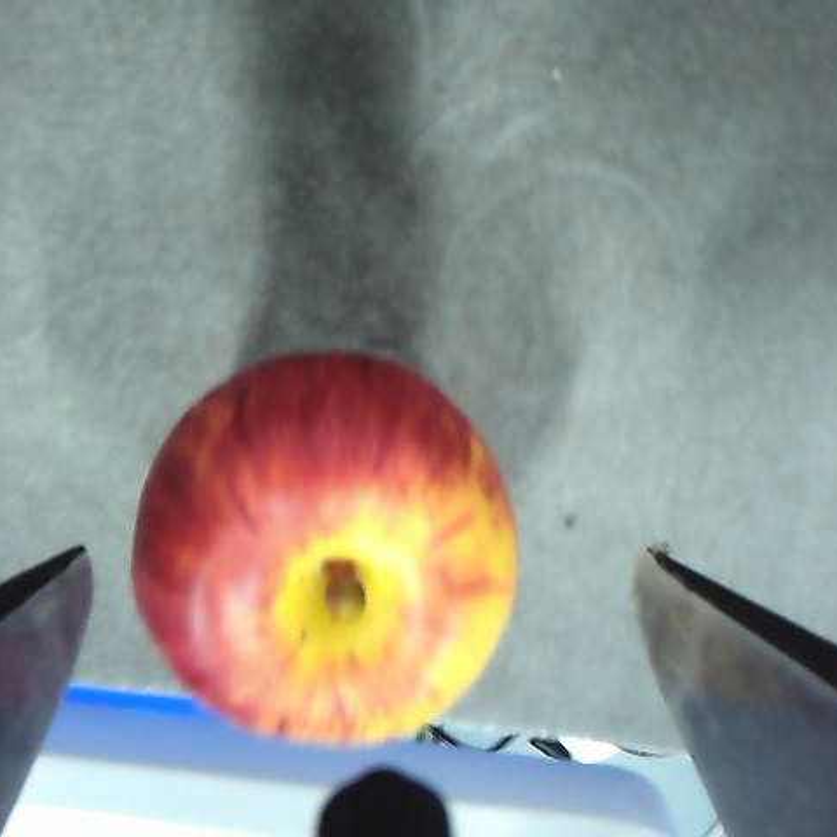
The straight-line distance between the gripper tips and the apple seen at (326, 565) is 1.1 cm.
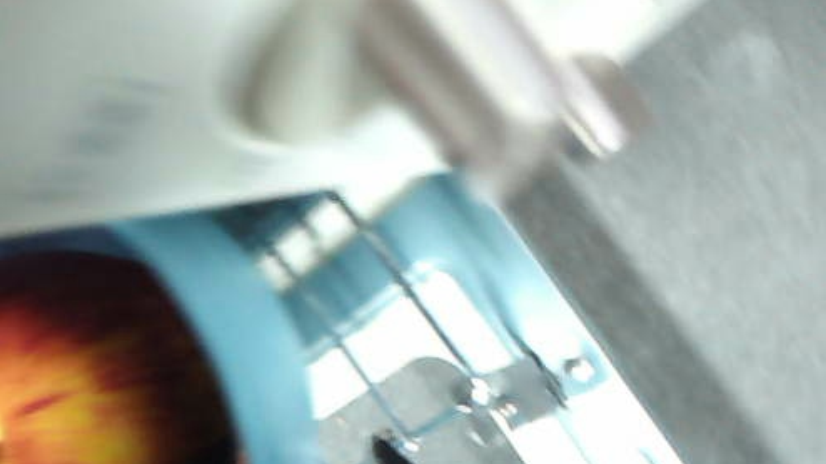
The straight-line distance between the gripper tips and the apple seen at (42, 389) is 4.6 cm.
